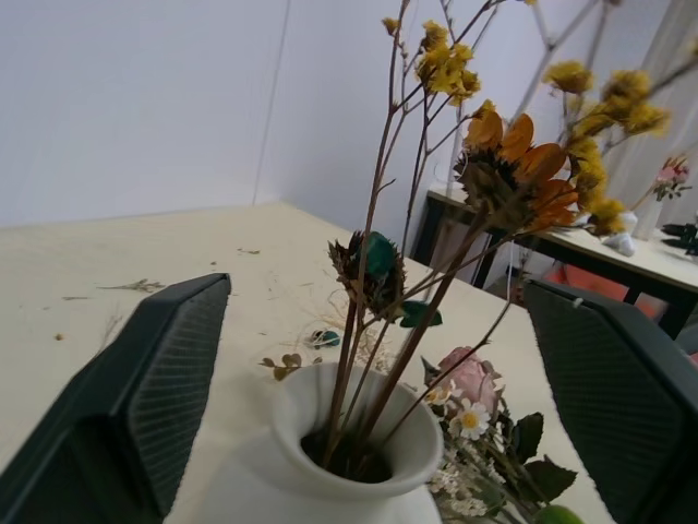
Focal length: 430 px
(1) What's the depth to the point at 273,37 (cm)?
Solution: 68.2 cm.
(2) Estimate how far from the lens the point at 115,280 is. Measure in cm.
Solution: 42.7 cm.
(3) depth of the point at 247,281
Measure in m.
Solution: 0.503 m.
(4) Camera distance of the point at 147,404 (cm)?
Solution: 6.3 cm.
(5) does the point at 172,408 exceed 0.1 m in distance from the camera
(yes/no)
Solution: No.
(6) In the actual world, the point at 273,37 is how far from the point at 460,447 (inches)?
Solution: 26.1 in.
